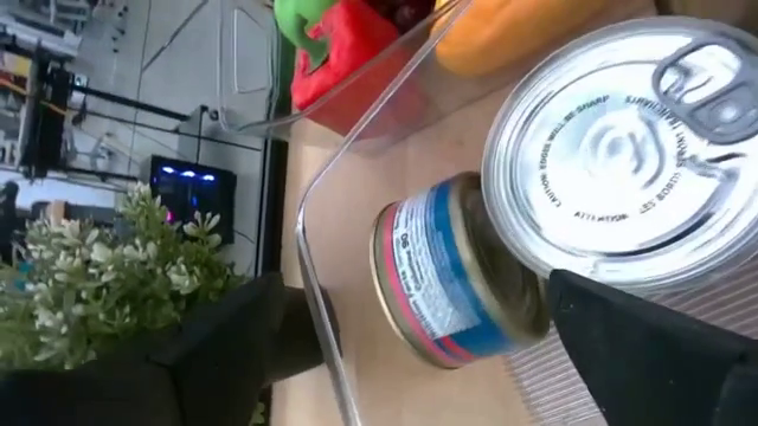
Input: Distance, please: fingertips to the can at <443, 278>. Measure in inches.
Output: 1.1 inches.
